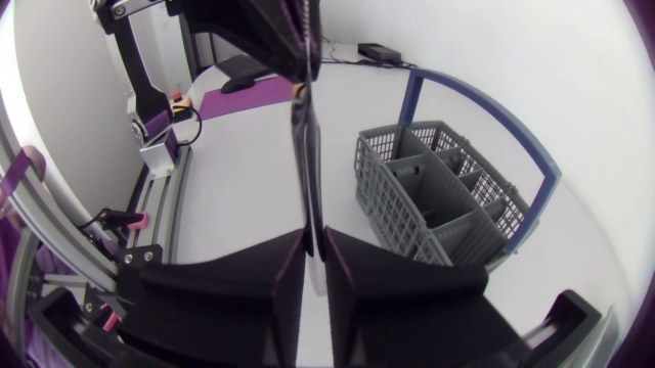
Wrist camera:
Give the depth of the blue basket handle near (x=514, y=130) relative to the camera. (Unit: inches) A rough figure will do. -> 5 in.
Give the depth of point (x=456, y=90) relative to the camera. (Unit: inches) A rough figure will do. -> 8 in.
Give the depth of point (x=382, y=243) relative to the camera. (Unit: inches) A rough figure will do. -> 12 in.
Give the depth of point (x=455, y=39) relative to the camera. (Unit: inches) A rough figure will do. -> 26 in.
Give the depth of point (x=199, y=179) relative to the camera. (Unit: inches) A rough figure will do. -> 16 in.
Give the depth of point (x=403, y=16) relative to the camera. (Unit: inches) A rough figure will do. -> 35 in.
